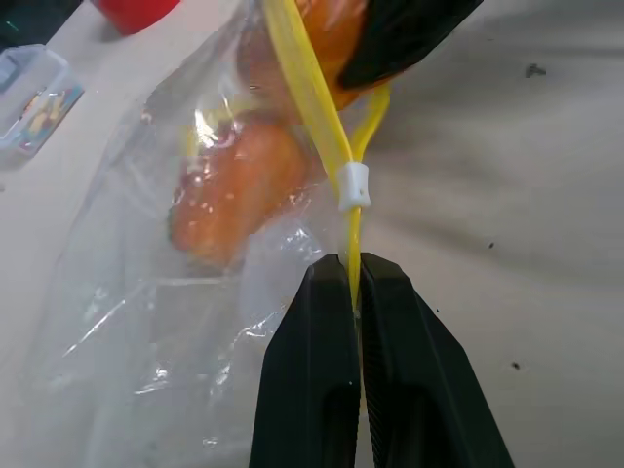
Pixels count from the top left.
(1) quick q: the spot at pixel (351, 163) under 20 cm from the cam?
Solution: yes
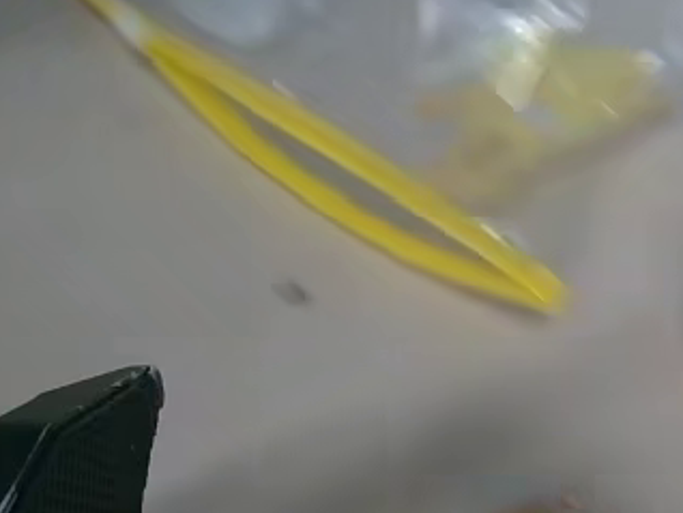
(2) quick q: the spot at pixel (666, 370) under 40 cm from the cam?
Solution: yes
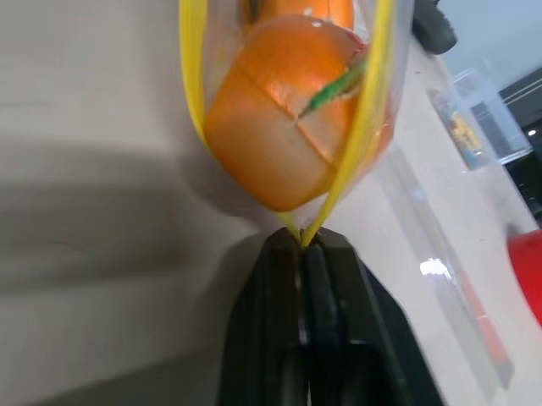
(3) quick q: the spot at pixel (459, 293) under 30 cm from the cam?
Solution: yes
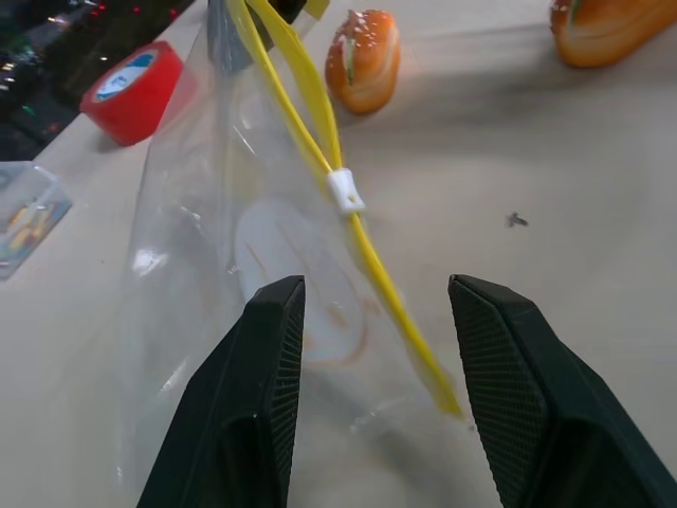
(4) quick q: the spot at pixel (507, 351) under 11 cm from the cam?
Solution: yes
